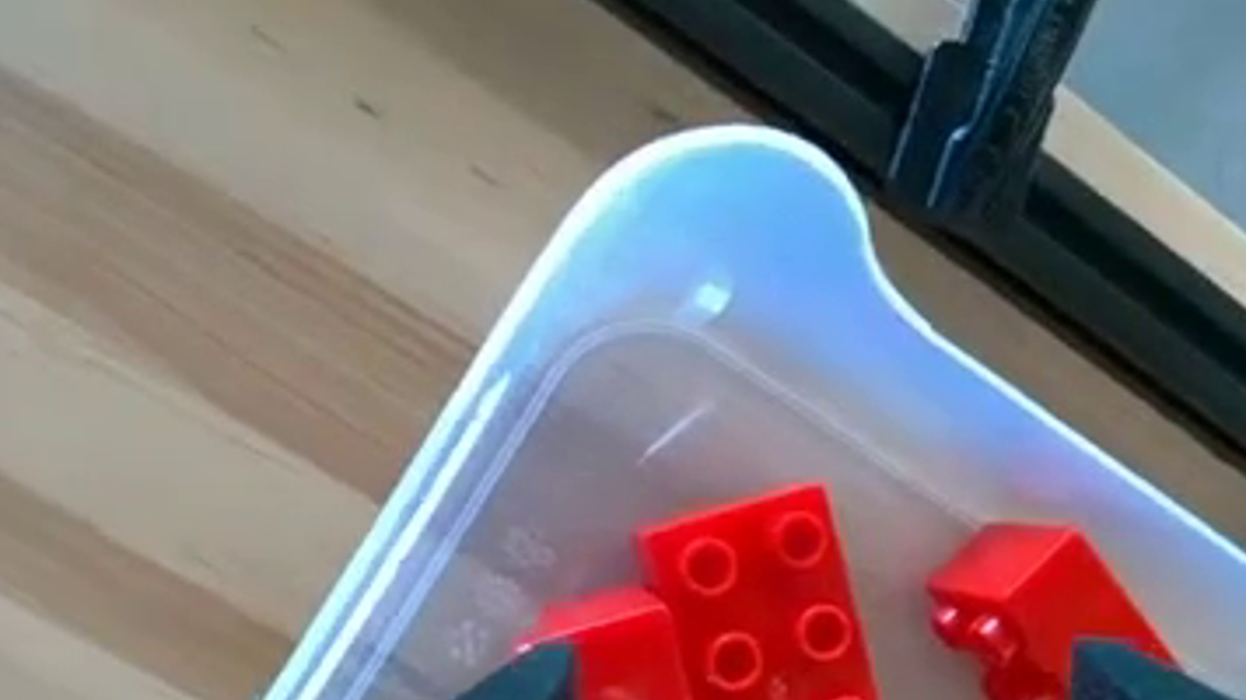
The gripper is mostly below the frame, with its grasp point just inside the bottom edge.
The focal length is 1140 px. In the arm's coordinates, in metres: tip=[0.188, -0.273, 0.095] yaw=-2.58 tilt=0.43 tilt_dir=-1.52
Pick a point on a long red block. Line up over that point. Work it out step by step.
Long red block: at (743, 561)
Going straight down, the gripper lands at: (691, 616)
Offset right in the image ≈ 0.009 m
Offset up in the image ≈ 0.009 m
Image right, in the arm's axes = (cos(yaw), sin(yaw)) = (cos(-2.58), sin(-2.58)) = (-0.846, -0.533)
Image up, in the arm's axes = (-sin(yaw), cos(yaw)) = (0.533, -0.846)
Move = offset right · image right + offset up · image up = 0.009 · (-0.846, -0.533) + 0.009 · (0.533, -0.846) = (-0.003, -0.012) m
New position = tip + move = (0.188, -0.273) + (-0.003, -0.012) = (0.185, -0.285) m
Length of the move = √((-0.003)² + (-0.012)²) = 0.012 m
Lined up before moving (within 0.02 m)? 0.012 < 0.02, so yes
